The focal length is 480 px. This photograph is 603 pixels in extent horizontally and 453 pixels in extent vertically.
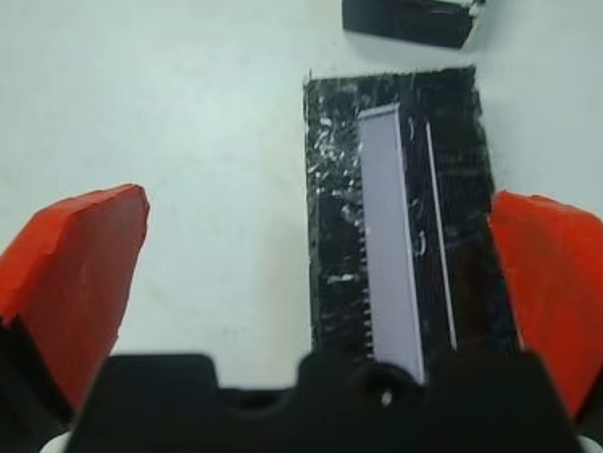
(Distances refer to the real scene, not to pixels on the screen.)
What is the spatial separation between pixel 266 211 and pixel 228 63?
2.39 inches

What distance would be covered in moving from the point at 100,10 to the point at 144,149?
0.215 ft

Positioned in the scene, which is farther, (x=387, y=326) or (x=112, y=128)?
(x=112, y=128)

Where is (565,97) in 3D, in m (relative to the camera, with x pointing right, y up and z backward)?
(0.091, 0.044, -0.165)

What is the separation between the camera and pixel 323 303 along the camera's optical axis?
13.3 centimetres

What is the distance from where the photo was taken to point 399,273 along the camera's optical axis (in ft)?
0.44

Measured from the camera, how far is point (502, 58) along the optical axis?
0.17 m

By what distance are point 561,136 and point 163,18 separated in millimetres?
152

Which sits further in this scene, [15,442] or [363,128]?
[363,128]

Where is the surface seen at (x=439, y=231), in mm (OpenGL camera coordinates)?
(39, -1, -136)

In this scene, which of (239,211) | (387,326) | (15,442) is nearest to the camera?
(15,442)

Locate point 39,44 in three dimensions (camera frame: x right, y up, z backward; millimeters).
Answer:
(-101, 70, -193)

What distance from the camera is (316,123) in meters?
0.15

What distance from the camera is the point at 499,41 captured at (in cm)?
17.5

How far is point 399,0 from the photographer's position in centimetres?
16.2

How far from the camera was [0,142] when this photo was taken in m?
0.18

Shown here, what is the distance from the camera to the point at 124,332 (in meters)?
0.15

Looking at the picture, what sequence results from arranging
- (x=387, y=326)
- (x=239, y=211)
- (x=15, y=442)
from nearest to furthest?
(x=15, y=442) → (x=387, y=326) → (x=239, y=211)

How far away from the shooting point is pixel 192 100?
0.588 ft

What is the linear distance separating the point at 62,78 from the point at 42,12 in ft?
0.11

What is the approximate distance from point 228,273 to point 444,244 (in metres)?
0.07

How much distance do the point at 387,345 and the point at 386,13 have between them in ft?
0.37

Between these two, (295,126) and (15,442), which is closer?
(15,442)
